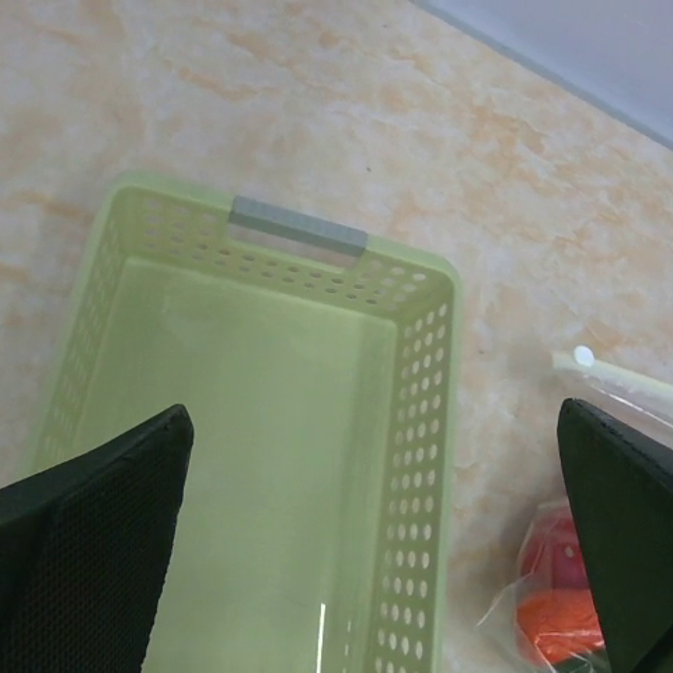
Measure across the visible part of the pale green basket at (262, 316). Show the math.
Real size: about 20.9 cm
Edge pixels: (42, 416), (451, 440)
Apparent size = sqrt((451 - 42)^2 + (440 - 416)^2) = 410 px
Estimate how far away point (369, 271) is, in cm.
38.2
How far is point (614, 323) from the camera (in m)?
0.526
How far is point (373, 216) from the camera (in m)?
0.467
